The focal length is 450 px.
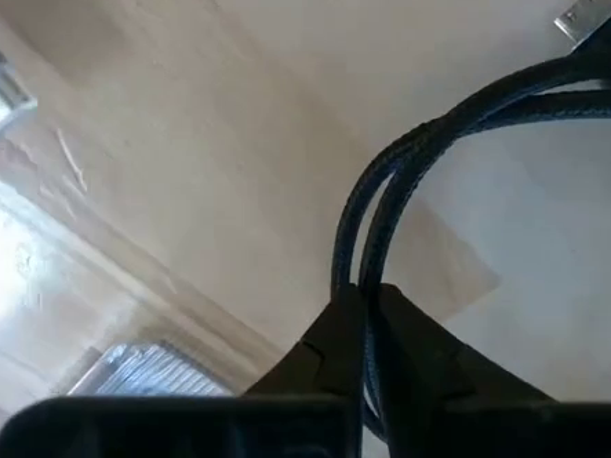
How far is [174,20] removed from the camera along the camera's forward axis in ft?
0.372

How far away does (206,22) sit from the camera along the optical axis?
4.43 inches

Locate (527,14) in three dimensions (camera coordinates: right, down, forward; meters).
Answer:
(0.051, -0.049, 0.101)

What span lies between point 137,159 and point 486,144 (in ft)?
0.325

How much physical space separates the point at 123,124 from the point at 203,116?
2.4cm

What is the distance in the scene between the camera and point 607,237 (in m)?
0.124

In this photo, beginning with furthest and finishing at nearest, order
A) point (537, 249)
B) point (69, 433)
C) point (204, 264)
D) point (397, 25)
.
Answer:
point (204, 264)
point (537, 249)
point (397, 25)
point (69, 433)

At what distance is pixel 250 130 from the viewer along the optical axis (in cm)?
12.5

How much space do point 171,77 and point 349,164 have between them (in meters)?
0.053

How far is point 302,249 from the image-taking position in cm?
14.1

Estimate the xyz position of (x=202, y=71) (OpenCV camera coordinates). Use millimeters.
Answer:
(-27, -41, 118)

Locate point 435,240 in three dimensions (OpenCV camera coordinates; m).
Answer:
(0.039, 0.004, 0.133)

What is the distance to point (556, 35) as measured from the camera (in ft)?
0.334

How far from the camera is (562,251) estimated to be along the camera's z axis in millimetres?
128

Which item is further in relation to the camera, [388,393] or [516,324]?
[516,324]

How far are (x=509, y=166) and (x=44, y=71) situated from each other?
0.129 m

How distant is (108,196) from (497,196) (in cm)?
11.7

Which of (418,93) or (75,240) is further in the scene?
(75,240)

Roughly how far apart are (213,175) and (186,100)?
22 mm

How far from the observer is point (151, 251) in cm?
15.0

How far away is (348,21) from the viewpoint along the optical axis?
4.23 inches

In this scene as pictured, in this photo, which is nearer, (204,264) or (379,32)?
(379,32)

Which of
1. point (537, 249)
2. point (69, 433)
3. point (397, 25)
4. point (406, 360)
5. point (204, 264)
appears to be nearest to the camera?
point (69, 433)
